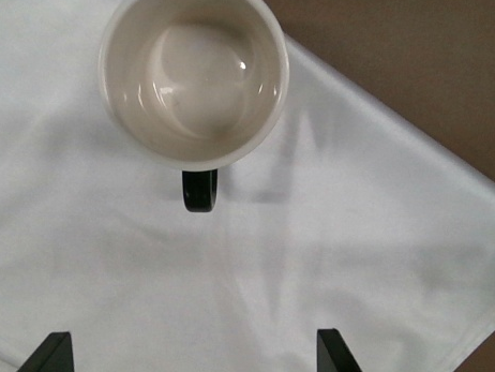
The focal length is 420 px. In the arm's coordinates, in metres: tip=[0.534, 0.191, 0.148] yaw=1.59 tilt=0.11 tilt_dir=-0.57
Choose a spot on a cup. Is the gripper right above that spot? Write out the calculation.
Cup: pixel (195, 65)
Where the gripper would land: (218, 226)
Error right in the picture ≈ -0.015 m
Error up in the picture ≈ 0.114 m
Picture right, in the arm's axes = (cos(yaw), sin(yaw)) = (cos(1.59), sin(1.59)) = (-0.019, 1.000)
Picture up, in the arm's axes = (-sin(yaw), cos(yaw)) = (-1.000, -0.019)
Move = error right × picture right + error up × picture up = -0.015 × (-0.019, 1.000) + 0.114 × (-1.000, -0.019) = (-0.114, -0.017) m
Target = tip + move = (0.534, 0.191) + (-0.114, -0.017) = (0.420, 0.174) m
Length of the move = √((-0.114)² + (-0.017)²) = 0.115 m
Lined up (within 0.02 m)? 0.115 ≥ 0.02, so no
